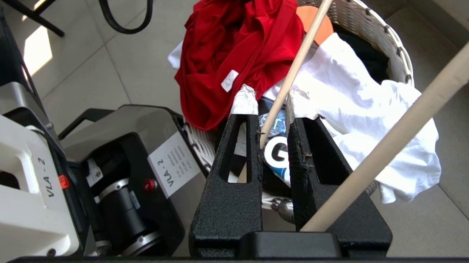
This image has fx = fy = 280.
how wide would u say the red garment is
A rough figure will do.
21 cm
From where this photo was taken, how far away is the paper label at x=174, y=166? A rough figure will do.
57 cm
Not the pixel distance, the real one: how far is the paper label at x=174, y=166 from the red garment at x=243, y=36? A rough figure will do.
31 cm
